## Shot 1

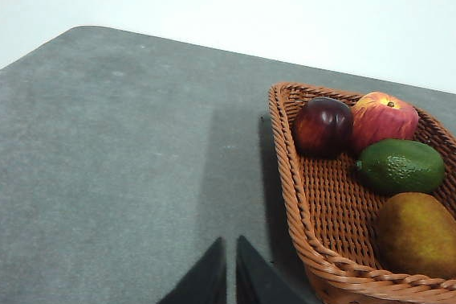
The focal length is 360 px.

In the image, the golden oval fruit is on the right.
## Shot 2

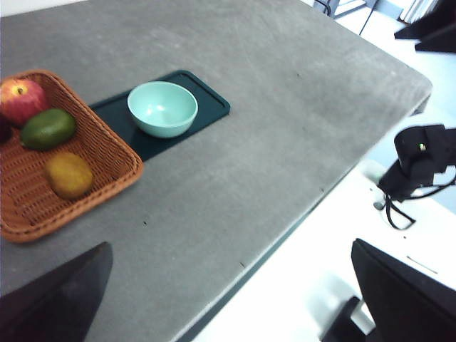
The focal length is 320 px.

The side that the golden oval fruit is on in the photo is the left.
